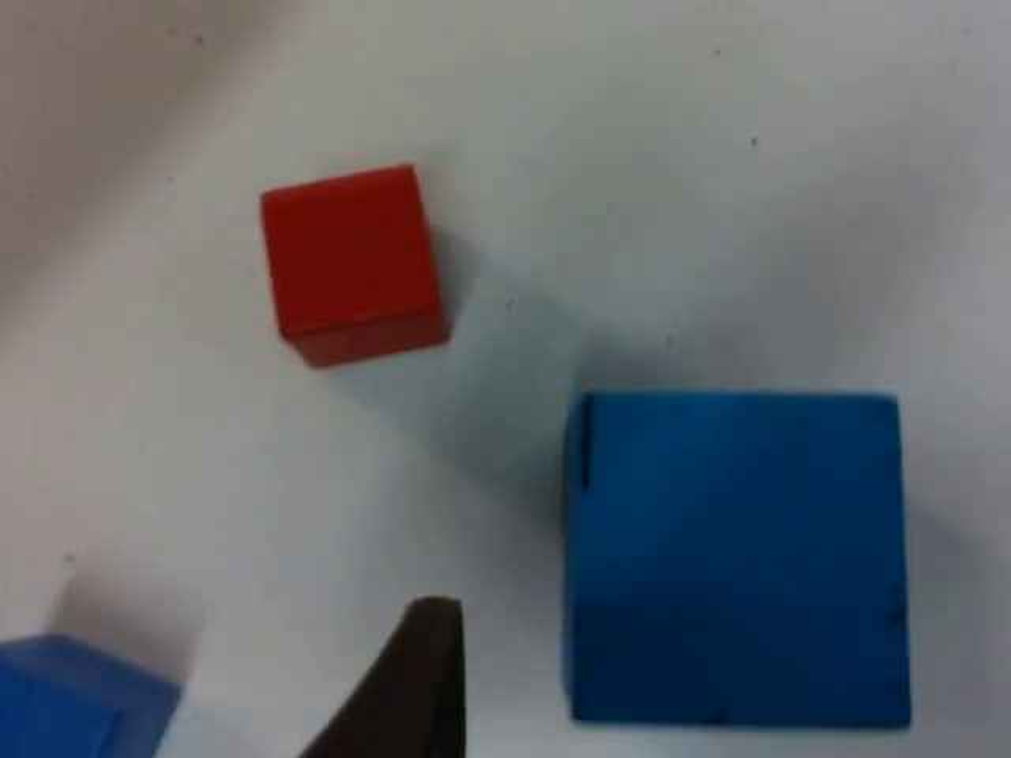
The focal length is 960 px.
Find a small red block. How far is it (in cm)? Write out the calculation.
Position in the image: (349, 248)
Edges: (333, 178), (369, 358)
Apparent size = √((369 - 333)² + (358 - 178)²) = 184 px
Real size ≈ 3.6 cm
Depth = focal length × real size / apparent size = 960 × 3.6 / 184 = 18.8 cm
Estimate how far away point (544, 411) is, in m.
0.197
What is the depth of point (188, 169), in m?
0.204
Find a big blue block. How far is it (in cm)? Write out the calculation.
Position in the image: (735, 545)
Edges: (737, 395), (737, 724)
Apparent size = 724 - 395 = 329 px
Real size ≈ 4.8 cm
Depth = focal length × real size / apparent size = 960 × 4.8 / 329 = 14.0 cm
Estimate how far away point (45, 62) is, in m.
0.208
